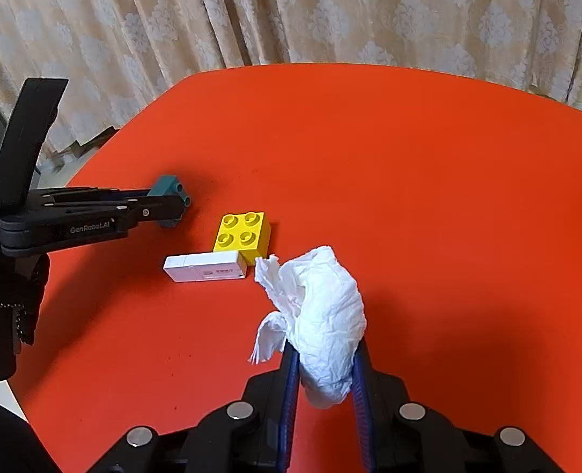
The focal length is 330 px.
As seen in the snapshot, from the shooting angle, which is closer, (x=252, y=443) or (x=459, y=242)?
(x=252, y=443)

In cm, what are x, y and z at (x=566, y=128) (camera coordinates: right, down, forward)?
(28.6, -12.6, 24.6)

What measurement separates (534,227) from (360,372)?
0.603ft

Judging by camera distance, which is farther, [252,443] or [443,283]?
[443,283]

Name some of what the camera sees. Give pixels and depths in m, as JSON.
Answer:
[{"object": "crumpled white tissue", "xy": [323, 317], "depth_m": 0.101}, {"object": "small white box", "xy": [205, 267], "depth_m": 0.210}, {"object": "yellow brick", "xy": [243, 233], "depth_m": 0.212}]

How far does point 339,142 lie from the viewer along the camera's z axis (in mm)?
287

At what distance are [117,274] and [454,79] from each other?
412 mm

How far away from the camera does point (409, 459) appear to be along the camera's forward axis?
5.9cm

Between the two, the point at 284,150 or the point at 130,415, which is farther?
the point at 284,150

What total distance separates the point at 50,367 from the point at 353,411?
0.801ft

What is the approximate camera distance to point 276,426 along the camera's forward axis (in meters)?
0.072

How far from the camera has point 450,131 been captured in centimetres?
26.8

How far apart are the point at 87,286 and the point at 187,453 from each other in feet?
0.798

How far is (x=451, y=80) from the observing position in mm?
330

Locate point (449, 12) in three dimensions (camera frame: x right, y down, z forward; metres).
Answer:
(0.466, -0.719, 0.768)

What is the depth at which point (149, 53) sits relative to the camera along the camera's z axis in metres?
1.037

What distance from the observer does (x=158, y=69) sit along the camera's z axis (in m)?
1.094

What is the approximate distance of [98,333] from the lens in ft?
0.709
